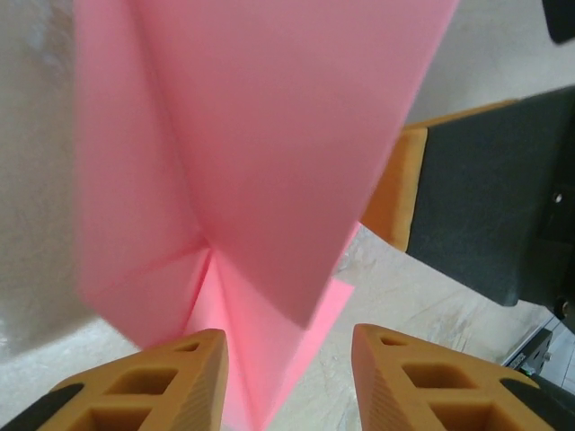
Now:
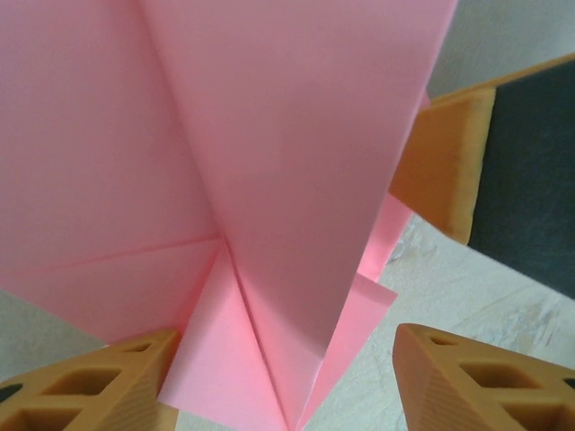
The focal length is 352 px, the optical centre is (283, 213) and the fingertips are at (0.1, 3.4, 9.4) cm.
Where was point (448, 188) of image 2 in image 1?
[393, 205]
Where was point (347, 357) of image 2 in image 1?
[304, 360]
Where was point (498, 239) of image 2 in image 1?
[428, 247]
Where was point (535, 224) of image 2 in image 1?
[455, 234]
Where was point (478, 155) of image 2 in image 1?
[414, 180]
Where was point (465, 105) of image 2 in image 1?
[406, 139]
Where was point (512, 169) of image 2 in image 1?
[441, 191]
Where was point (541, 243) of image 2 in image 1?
[459, 250]
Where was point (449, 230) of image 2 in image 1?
[392, 239]
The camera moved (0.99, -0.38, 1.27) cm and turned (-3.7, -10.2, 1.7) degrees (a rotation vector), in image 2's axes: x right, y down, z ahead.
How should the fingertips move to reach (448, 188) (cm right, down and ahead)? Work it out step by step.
Same point in image 1: (393, 205)
Lens distortion: small, but the parallax is too slight for a reliable depth
Depth by eye ≈ 8.1 cm
Right of the camera = (x - centre x) · depth / focal length = (448 - 283) · 8.1 / 352 = 3.8 cm
Down from the camera = (y - centre y) · depth / focal length = (188 - 213) · 8.1 / 352 = -0.6 cm
From the fingertips = (right, down, depth) - fingertips = (3.8, -0.6, 8.1) - (0.1, 3.4, 9.4) = (3.7, -4.0, -1.3) cm
Between the fingers? no
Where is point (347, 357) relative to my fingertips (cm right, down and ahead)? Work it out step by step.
Same point in image 1: (304, 360)
Lens distortion: small
With the camera's turn undone = (304, 360) rotated by (3.7, 10.2, -1.7) degrees = (371, 336)
Disparity in x = 371 - 347 = 24 px
Pixels from centre = 371 - 283 = 88 px
Depth = (focal length · move right - pixels from centre · move ahead) / disparity = (352 · 0.99 - 88 · 1.27) / 24 = (348.48 - 111.76) / 24 = 236.72 / 24 = 9.9 cm
Right of the camera = (x - centre x) · depth / focal length = (347 - 283) · 9.9 / 352 = 1.8 cm
Down from the camera = (y - centre y) · depth / focal length = (357 - 213) · 9.9 / 352 = 4.1 cm
From the fingertips = (right, down, depth) - fingertips = (1.8, 4.1, 9.9) - (0.1, 3.4, 9.4) = (1.7, 0.7, 0.5) cm
Between the fingers? yes
